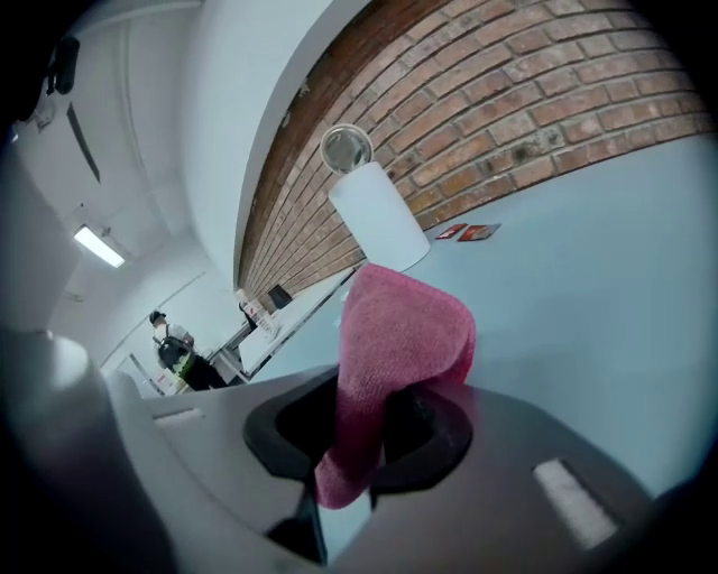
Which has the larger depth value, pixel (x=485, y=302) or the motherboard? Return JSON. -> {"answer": null}
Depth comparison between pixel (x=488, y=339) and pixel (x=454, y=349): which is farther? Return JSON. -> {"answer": "pixel (x=488, y=339)"}
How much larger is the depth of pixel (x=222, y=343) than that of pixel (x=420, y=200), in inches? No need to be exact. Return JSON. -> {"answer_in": 79}
